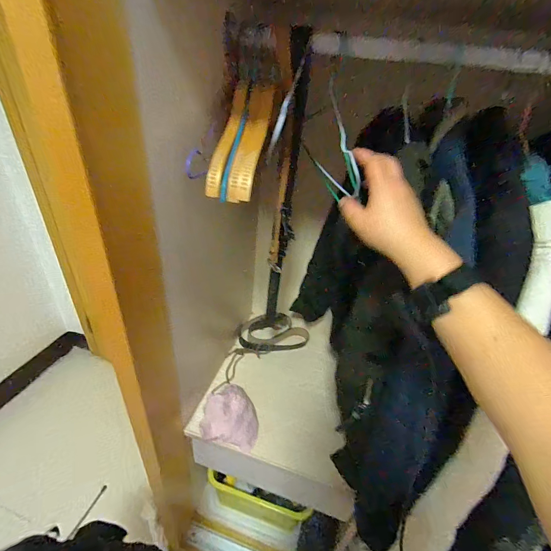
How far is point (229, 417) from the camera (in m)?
0.733
